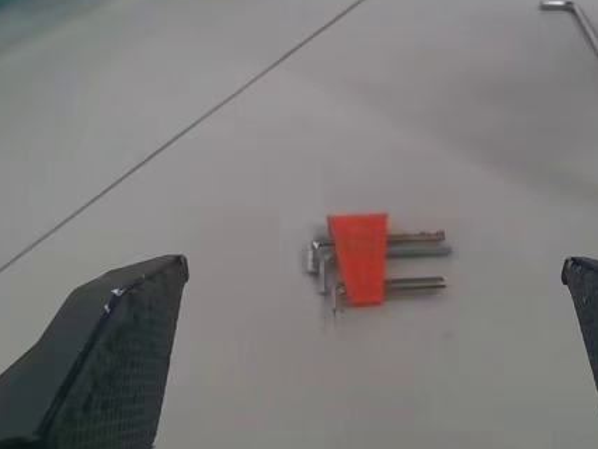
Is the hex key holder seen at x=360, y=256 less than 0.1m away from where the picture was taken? no
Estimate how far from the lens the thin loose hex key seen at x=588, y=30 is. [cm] 37.7cm
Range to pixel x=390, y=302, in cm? 23.9cm
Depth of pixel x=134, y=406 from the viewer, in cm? 7.5cm
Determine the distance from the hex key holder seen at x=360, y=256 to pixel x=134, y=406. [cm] 18.0cm
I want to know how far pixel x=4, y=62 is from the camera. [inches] 15.4in
